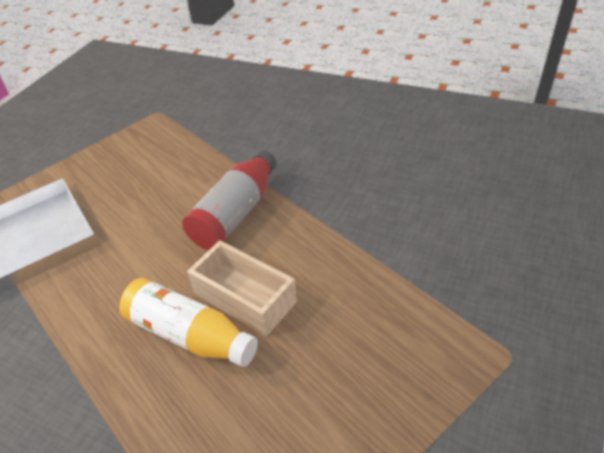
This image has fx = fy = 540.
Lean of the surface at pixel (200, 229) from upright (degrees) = 1
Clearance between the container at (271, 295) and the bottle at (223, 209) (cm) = 1.2
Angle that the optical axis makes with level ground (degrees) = 44
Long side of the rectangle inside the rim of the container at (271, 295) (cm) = 9.2
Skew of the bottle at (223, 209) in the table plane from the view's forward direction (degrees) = 32
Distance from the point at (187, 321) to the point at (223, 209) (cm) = 15.7
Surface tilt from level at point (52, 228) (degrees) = 0
